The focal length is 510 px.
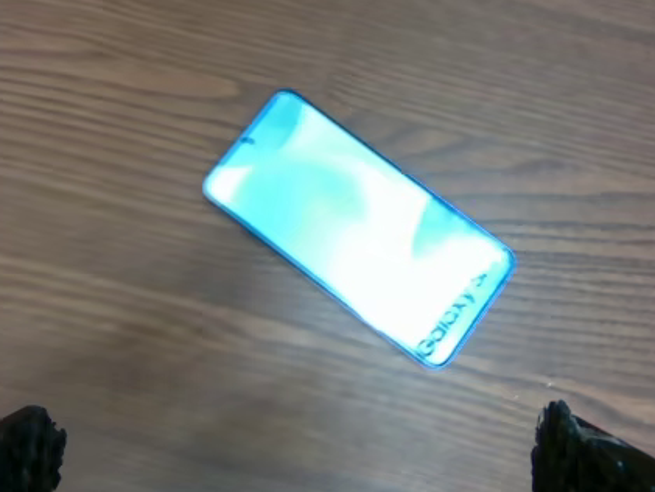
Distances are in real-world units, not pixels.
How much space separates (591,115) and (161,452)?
30.2cm

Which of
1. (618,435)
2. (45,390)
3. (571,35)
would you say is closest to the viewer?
(45,390)

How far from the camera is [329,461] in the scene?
0.26 m

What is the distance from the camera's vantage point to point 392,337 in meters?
0.26

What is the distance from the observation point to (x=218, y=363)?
260 millimetres

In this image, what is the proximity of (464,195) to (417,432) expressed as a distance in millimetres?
130

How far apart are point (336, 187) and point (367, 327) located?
7.6 cm

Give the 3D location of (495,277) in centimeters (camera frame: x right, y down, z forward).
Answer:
(8.8, 1.7, 27.0)

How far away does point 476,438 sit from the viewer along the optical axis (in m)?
0.27

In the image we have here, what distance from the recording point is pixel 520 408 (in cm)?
27.0

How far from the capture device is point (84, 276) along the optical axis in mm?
261

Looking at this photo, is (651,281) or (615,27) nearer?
(651,281)

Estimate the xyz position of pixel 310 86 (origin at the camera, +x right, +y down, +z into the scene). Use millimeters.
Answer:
(-10, -91, 289)

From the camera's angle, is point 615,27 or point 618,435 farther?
point 615,27

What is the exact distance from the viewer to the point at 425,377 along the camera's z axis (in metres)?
0.27

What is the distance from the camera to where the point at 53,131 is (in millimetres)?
272

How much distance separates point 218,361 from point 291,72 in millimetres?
166

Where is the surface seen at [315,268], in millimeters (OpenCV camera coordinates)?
(-7, 12, 263)

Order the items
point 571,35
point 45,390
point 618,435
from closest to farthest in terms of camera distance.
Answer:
point 45,390 → point 618,435 → point 571,35

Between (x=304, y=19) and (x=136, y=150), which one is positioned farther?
(x=304, y=19)

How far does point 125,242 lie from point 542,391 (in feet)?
0.78

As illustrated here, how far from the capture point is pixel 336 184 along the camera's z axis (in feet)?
0.89

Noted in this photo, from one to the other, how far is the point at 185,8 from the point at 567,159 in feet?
0.77
